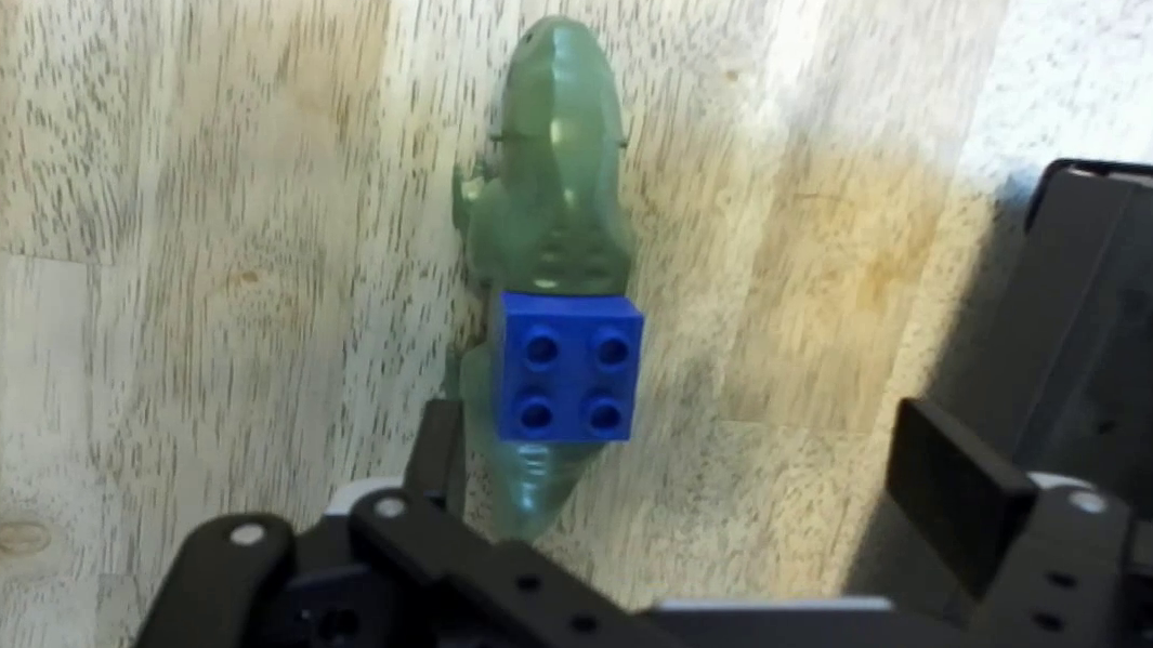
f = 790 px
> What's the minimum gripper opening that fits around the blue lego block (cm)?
About 3.5 cm across.
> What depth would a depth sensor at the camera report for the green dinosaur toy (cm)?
Its depth is about 19.4 cm.
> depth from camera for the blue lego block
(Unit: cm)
19.7 cm.
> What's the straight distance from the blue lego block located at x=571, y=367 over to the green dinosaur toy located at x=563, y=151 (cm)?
Approximately 5.3 cm.
